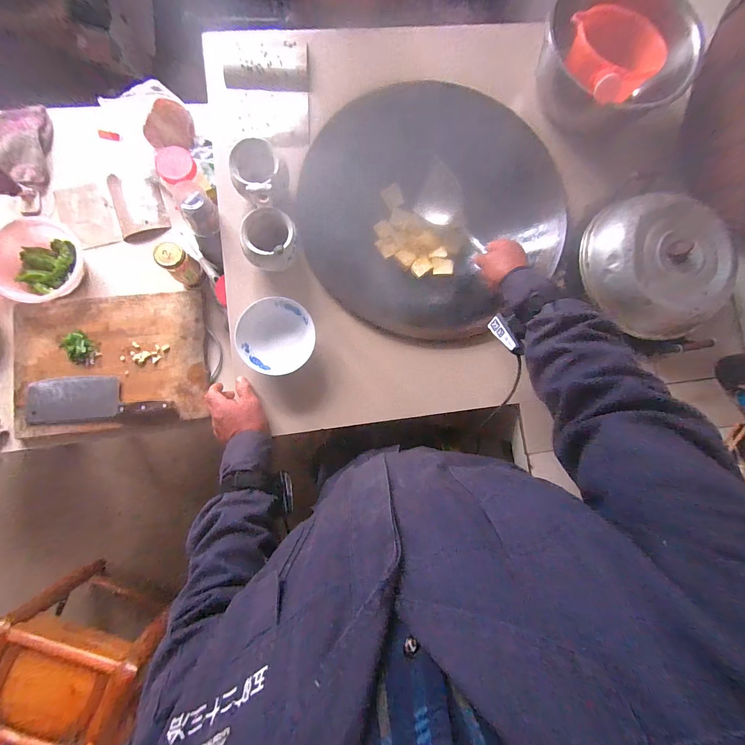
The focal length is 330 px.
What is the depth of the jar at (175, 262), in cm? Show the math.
Opposite edges: (155, 246), (200, 284)
Actual size: about 12.5 cm
Apparent size = sqrt((200 - 155)^2 + (284 - 246)^2) = 59 px
Distance = focal length * actual size / apparent size = 330 * 12.5 / 59 = 69.9 cm
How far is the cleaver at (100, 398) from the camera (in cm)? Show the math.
Opposite edges: (23, 411), (173, 403)
Actual size: about 32.1 cm
Apparent size = sqrt((173 - 23)^2 + (411 - 403)^2) = 150 px
Distance = focal length * actual size / apparent size = 330 * 32.1 / 150 = 70.6 cm
